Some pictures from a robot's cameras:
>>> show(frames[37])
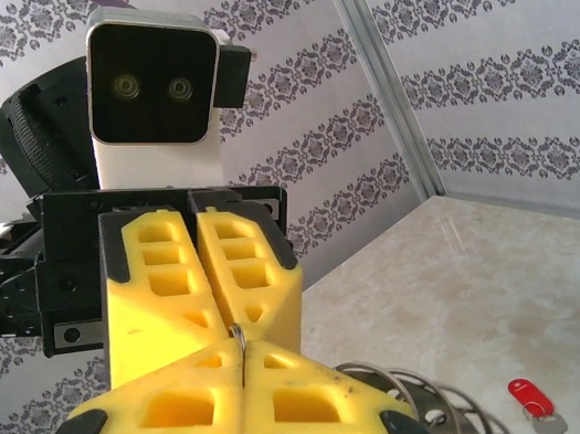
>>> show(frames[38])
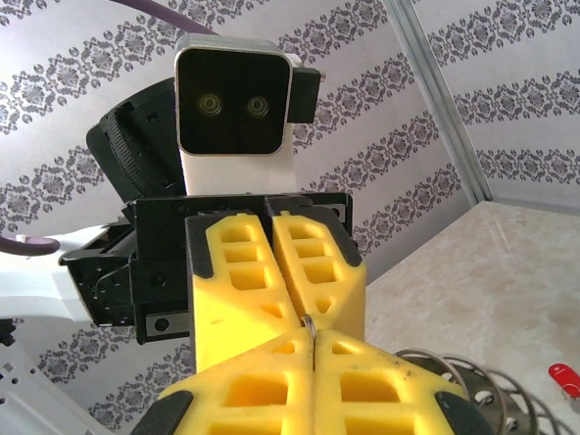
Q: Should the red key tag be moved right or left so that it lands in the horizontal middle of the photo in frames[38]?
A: left
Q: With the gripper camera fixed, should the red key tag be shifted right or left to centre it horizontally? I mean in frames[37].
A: left
